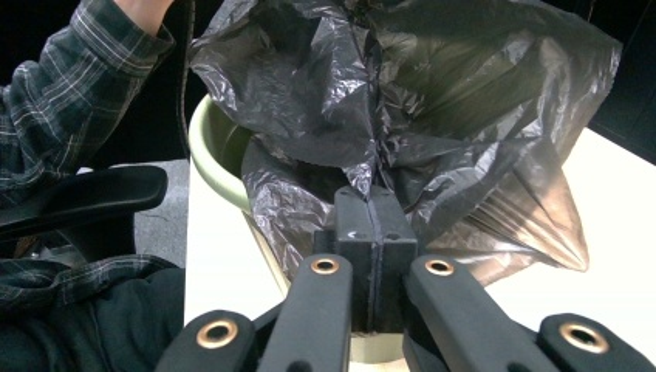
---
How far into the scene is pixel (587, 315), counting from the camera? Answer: About 0.294 meters.
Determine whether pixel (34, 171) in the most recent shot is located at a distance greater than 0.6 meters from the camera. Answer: No.
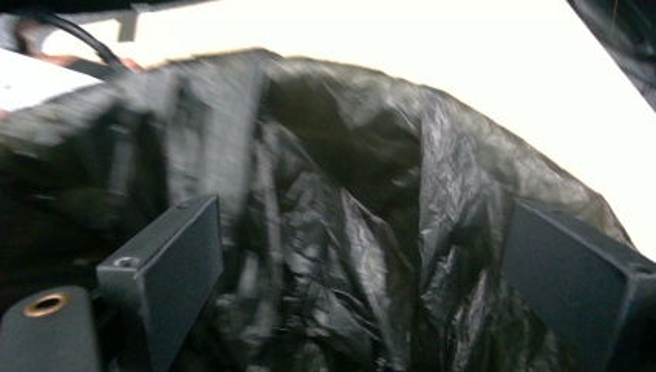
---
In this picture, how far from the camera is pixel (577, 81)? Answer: About 0.348 meters.
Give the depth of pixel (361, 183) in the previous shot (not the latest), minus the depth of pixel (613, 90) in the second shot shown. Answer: -0.248 meters.
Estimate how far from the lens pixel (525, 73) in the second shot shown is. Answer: About 0.350 meters.
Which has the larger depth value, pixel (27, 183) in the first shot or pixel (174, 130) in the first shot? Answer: Pixel (174, 130) in the first shot.
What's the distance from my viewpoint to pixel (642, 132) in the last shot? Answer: About 0.328 meters.
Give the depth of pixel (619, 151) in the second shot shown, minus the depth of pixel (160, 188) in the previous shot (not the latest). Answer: -0.145 meters.
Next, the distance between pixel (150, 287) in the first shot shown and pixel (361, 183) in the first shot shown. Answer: About 0.432 meters.
